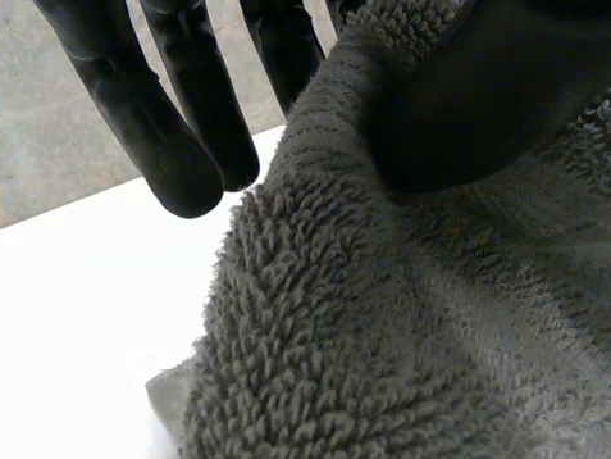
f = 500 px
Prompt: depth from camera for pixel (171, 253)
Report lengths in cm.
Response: 44.5

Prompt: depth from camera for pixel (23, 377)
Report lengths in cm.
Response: 35.0

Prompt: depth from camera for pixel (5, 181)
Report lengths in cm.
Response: 63.3

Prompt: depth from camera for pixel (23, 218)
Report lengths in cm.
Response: 65.4

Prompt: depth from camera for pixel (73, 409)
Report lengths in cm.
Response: 30.6

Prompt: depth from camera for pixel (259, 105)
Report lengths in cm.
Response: 69.1

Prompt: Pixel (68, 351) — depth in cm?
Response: 36.0

